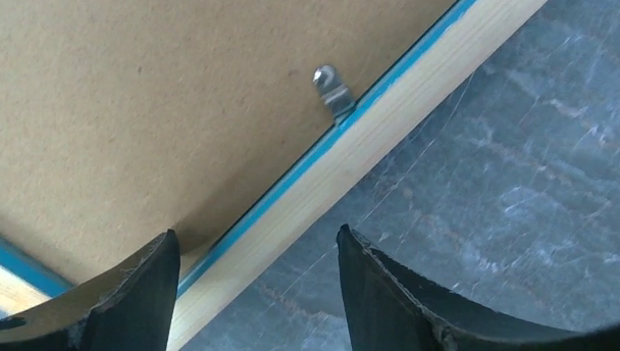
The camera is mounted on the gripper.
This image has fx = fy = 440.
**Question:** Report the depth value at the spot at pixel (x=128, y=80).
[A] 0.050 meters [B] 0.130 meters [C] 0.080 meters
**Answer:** B

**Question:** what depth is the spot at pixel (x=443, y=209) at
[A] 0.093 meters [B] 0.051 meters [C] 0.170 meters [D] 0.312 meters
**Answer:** C

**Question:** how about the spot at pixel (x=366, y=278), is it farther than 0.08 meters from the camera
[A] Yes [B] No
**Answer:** A

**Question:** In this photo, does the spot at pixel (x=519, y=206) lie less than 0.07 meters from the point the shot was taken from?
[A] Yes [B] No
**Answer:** B

